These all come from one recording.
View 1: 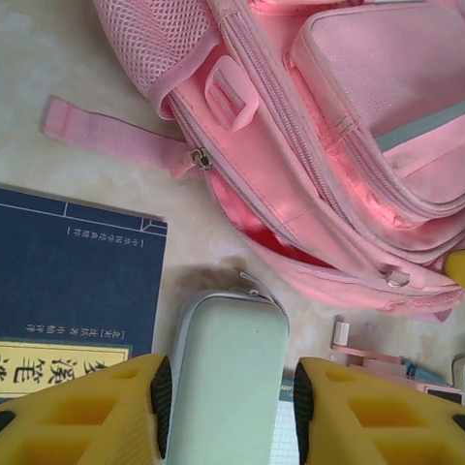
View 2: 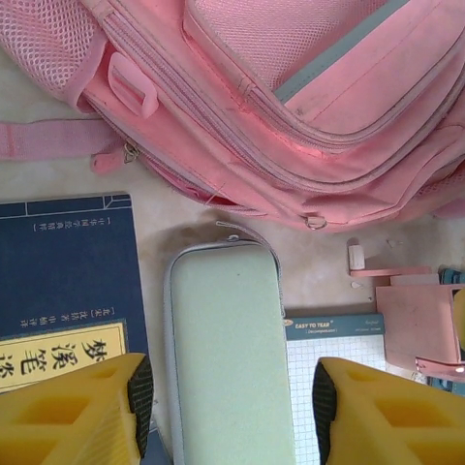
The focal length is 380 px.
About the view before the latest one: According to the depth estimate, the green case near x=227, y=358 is 24.0 cm from the camera.
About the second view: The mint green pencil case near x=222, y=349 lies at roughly 23.2 cm from the camera.
